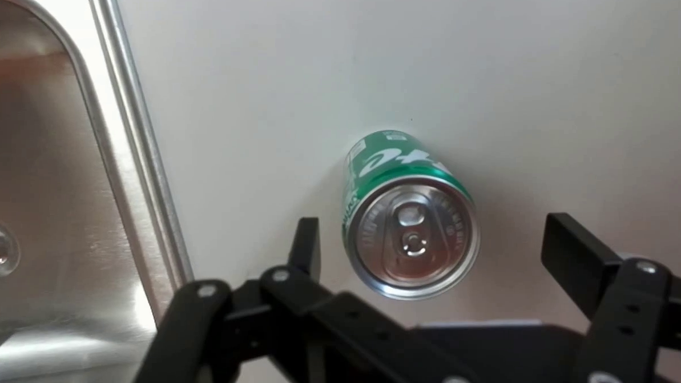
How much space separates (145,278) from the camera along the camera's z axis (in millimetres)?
280

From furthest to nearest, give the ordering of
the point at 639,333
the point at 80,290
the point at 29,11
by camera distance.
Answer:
the point at 80,290, the point at 29,11, the point at 639,333

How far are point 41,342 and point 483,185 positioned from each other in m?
0.326

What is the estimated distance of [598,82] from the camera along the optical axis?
9.64 inches

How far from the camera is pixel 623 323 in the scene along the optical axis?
0.087m

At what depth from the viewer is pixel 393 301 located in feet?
0.950

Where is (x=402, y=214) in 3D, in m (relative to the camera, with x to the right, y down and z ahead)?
(0.025, 0.010, 0.172)

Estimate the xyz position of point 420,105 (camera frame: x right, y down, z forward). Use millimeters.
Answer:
(48, -51, 249)

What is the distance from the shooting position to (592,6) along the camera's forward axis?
0.764 ft

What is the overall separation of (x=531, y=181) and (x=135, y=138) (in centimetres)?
24.5

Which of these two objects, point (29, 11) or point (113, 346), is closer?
point (29, 11)

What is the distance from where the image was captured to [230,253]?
0.279 meters

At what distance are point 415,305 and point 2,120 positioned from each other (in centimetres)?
28.3

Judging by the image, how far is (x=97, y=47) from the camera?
0.237 m

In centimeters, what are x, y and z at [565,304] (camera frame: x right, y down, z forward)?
(15.8, 8.0, 29.0)

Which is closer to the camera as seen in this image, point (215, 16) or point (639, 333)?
point (639, 333)

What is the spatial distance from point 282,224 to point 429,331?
0.186 m

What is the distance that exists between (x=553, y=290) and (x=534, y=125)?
0.387 feet

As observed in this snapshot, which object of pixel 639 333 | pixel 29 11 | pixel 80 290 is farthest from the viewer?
pixel 80 290

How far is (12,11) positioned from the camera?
0.774 feet

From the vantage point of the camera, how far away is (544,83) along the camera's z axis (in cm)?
24.5

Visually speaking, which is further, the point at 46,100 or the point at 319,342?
the point at 46,100
